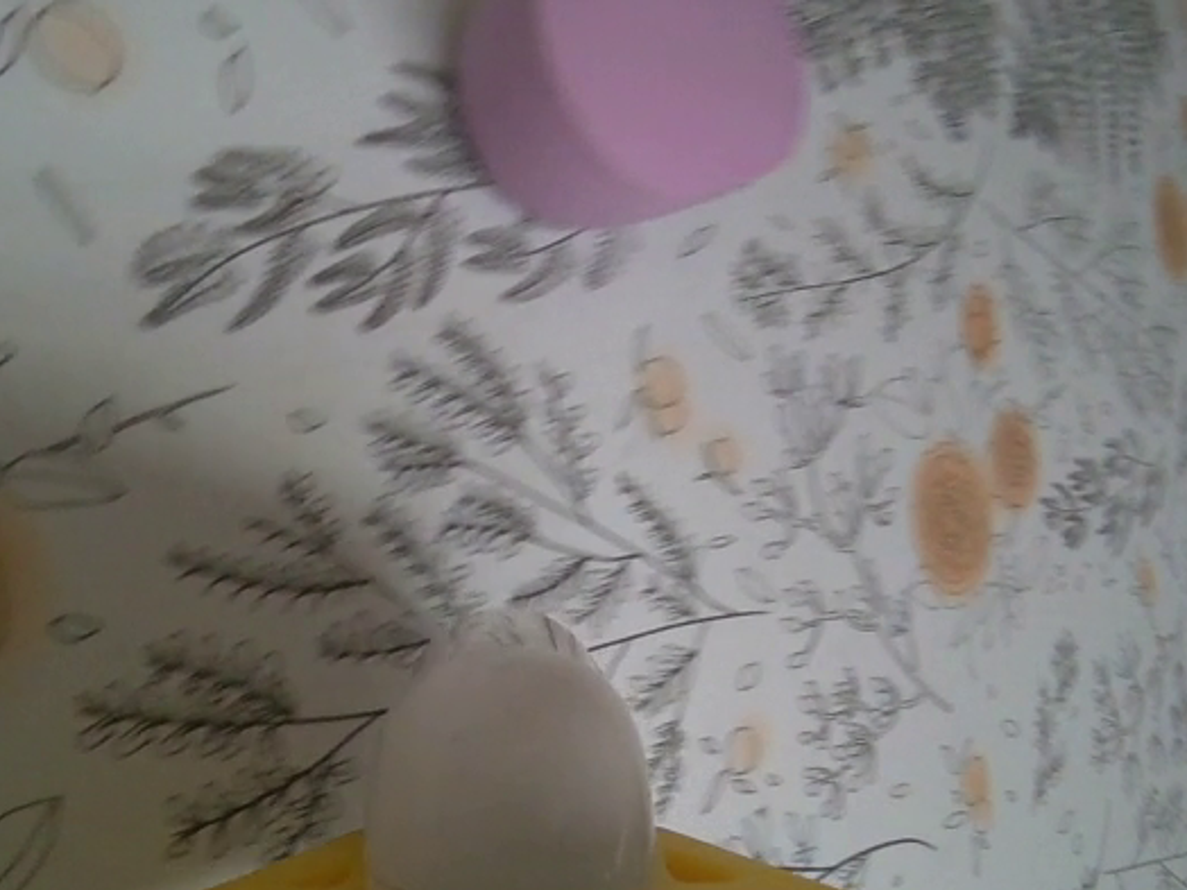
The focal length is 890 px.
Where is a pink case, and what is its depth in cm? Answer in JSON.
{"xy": [633, 103], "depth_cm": 11.9}
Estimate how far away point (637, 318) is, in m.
0.15
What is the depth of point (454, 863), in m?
0.06
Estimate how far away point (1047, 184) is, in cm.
26.4
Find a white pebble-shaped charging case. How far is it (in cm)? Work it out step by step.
Position in the image: (508, 782)
Opposite edges: (368, 849), (655, 849)
Apparent size = 655 - 368 = 287 px
Actual size ≈ 2.3 cm
Distance from the camera = focal length · actual size / apparent size = 890 · 2.3 / 287 = 7.1 cm
